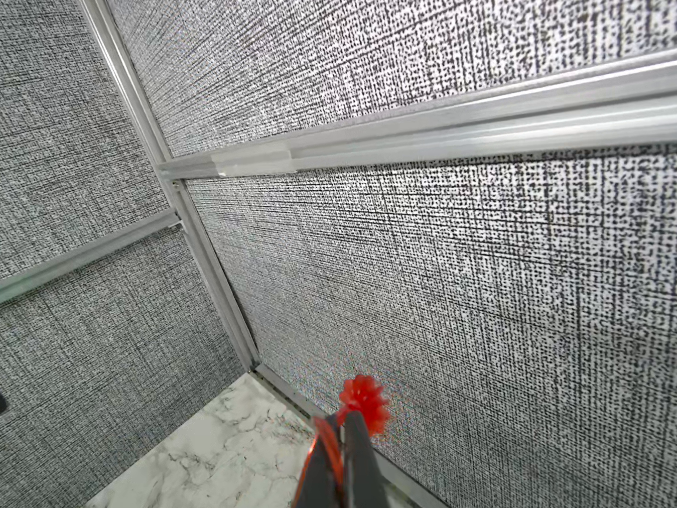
- Please give distance of the point at (331,80) from the point at (471,234).
Options: 16.6 centimeters | 78.3 centimeters | 36.0 centimeters | 170.3 centimeters
- 16.6 centimeters
- Could you estimate how much farther the point at (136,61) is from the camera than the point at (331,80)?
Options: 284.8 centimeters | 66.3 centimeters | 137.4 centimeters | 32.0 centimeters
- 32.0 centimeters
- distance from camera to the point at (551,328)?
Options: 48.3 centimeters | 23.6 centimeters
- 23.6 centimeters
- If I'm looking through this camera, how far away is the point at (396,28)?
Options: 5.6 centimeters | 21.9 centimeters | 2.8 centimeters | 11.0 centimeters
- 21.9 centimeters
- How far does the camera sit from the point at (496,96)?
Options: 32.9 centimeters | 10.6 centimeters | 18.7 centimeters
- 18.7 centimeters
- distance from the point at (551,328) to the point at (136,61)?
Options: 103.0 centimeters | 37.1 centimeters | 73.3 centimeters | 52.2 centimeters
- 73.3 centimeters
- Distance, the point at (496,96) to the point at (128,408)?
Options: 85.1 centimeters | 21.7 centimeters | 43.0 centimeters
- 85.1 centimeters
